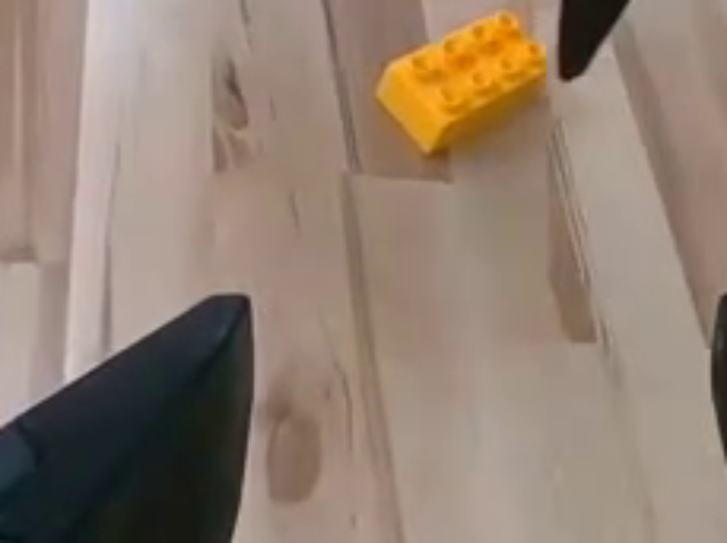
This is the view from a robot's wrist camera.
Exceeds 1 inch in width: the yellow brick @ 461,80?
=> yes
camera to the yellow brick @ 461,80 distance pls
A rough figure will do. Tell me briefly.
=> Roughly 15 inches.
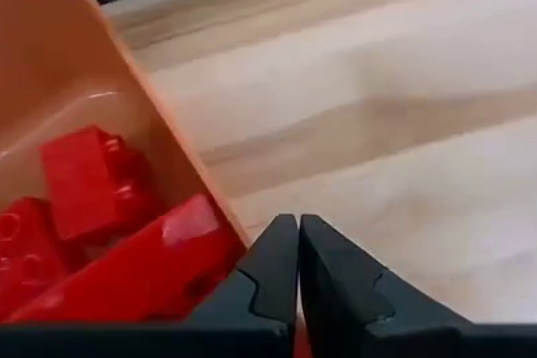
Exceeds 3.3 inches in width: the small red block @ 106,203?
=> no
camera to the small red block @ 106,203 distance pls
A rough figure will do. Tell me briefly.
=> Roughly 5 inches.
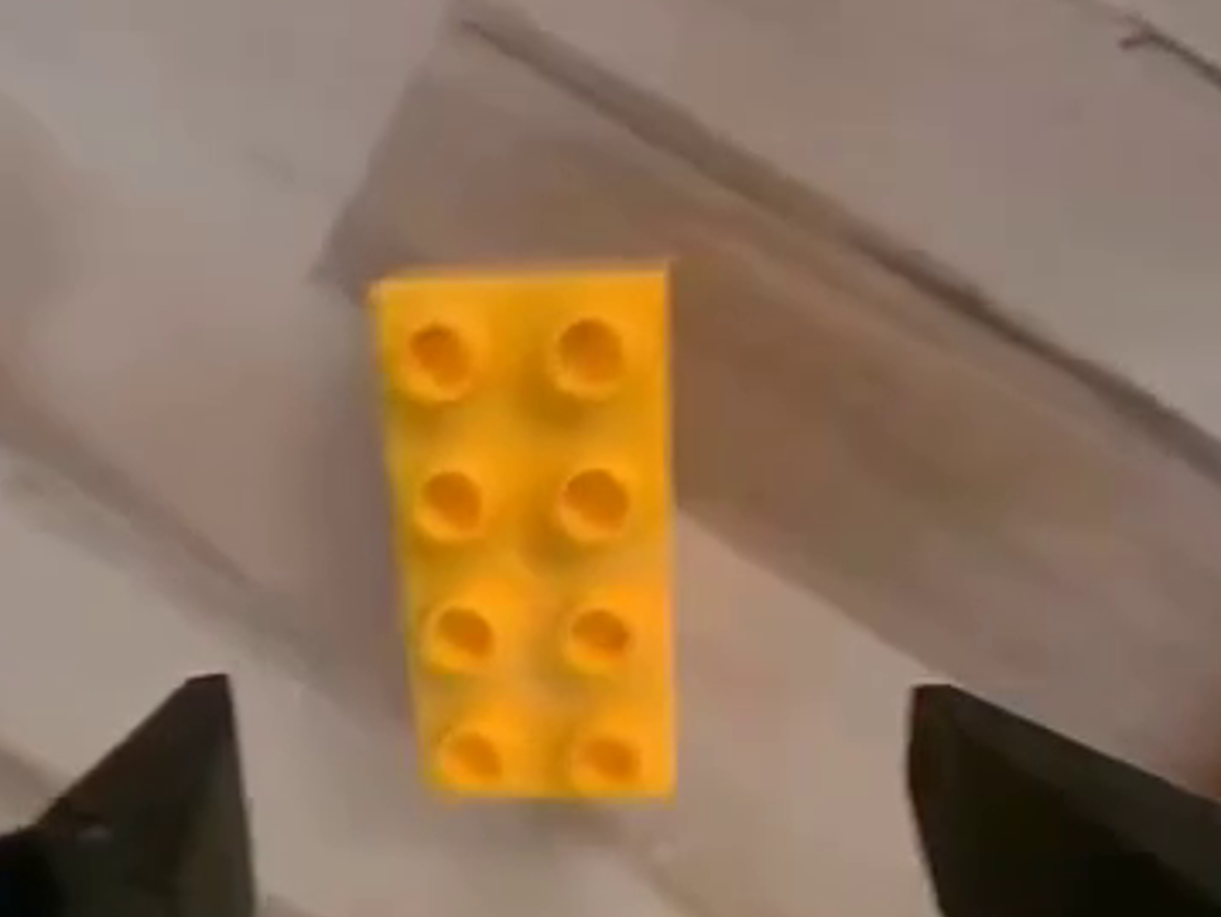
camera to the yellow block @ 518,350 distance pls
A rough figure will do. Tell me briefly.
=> Roughly 5 inches.
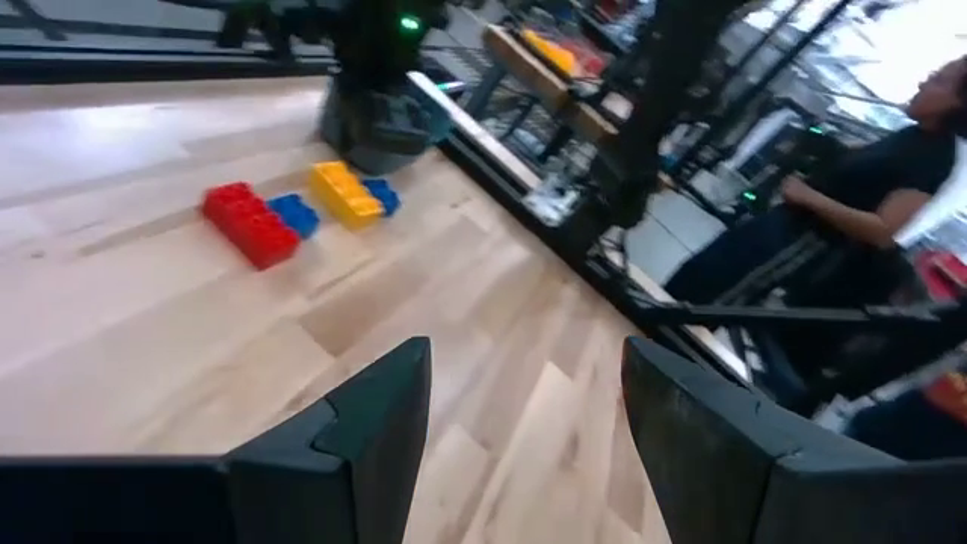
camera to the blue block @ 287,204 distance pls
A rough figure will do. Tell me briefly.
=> Roughly 14 inches.
